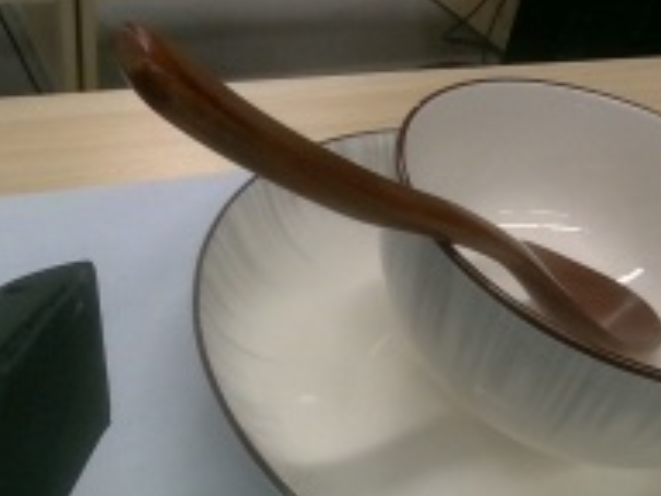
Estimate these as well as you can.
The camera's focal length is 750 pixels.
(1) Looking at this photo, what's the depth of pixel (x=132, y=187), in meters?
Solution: roughly 0.267 m
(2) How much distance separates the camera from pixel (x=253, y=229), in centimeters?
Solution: roughly 22.6 cm
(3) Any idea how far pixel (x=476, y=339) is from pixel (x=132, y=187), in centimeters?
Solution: roughly 15.6 cm
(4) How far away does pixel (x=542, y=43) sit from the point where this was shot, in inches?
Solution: roughly 57.3 in
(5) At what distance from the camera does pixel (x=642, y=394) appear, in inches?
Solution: roughly 5.7 in
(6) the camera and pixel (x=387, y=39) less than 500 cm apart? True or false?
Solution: true
